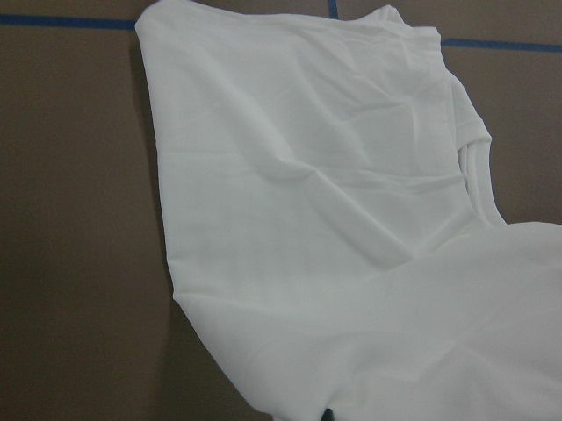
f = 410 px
### Would you say the spot at [67, 247] sits under 0.6 m away from the camera? Yes or no?
yes

### Any idea how far the spot at [156, 353] is from the spot at [293, 188] (m)?
0.189 m

### Range to the spot at [113, 301] (m)?
0.345 m

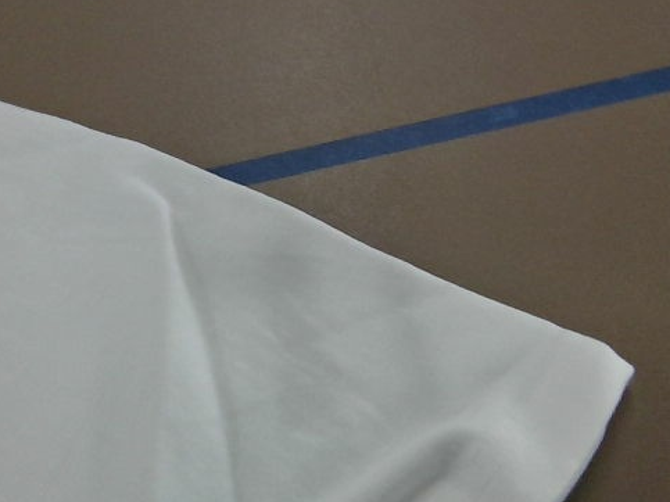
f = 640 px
### Would you say the spot at [559, 479] sits under 0.3 m away from the camera? Yes or no?
yes

### Any idea how far the spot at [559, 479] is from the spot at [651, 228] (m)?
0.086 m

### Range to the spot at [651, 228] (m)?
0.202 m

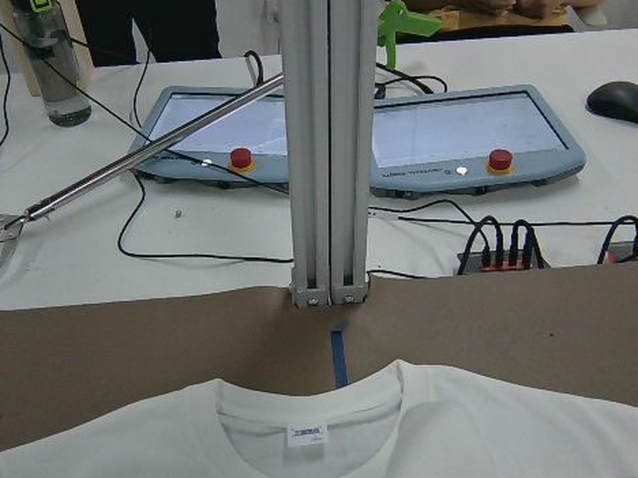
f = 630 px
### Would you say the spot at [90, 463] sits under 1 m away from the camera? Yes or no?
yes

### Any idea how far the spot at [605, 473] is from the spot at [217, 81] (m)?
0.871 m

### Range to the spot at [263, 293] (m)?
0.585 m

